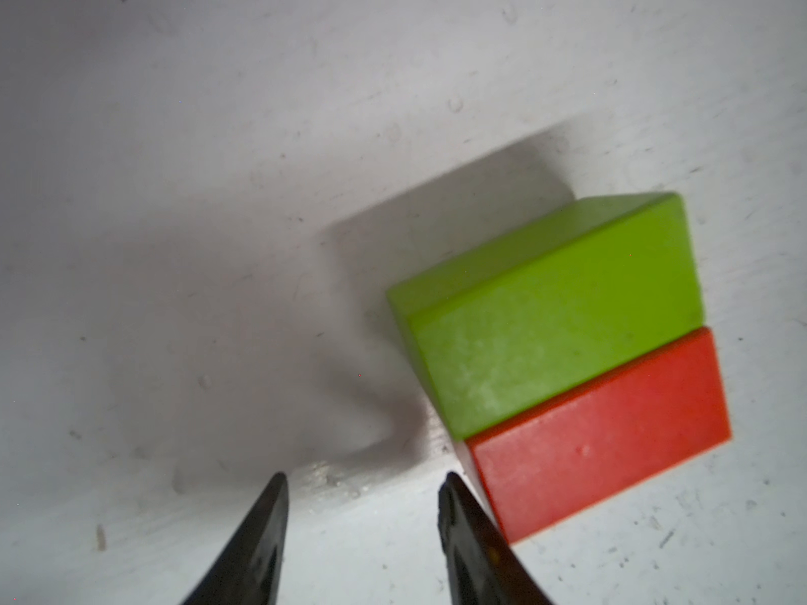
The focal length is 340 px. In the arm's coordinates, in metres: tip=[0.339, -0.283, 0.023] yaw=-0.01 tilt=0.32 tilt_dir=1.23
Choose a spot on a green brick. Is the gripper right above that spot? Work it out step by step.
Green brick: at (518, 320)
Going straight down, the gripper lands at: (360, 464)
Offset right in the picture: about 0.030 m
Offset up in the picture: about 0.049 m
Picture right, in the arm's axes = (cos(yaw), sin(yaw)) = (cos(-0.01), sin(-0.01)) = (1.000, -0.010)
Picture up, in the arm's axes = (-sin(yaw), cos(yaw)) = (0.010, 1.000)
Move = offset right * picture right + offset up * picture up = 0.030 * (1.000, -0.010) + 0.049 * (0.010, 1.000) = (0.030, 0.049) m
New position = tip + move = (0.339, -0.283) + (0.030, 0.049) = (0.369, -0.234) m
Length of the move = sqrt(0.030^2 + 0.049^2) = 0.057 m
Lined up (within 0.02 m)? 0.057 >= 0.02, so no
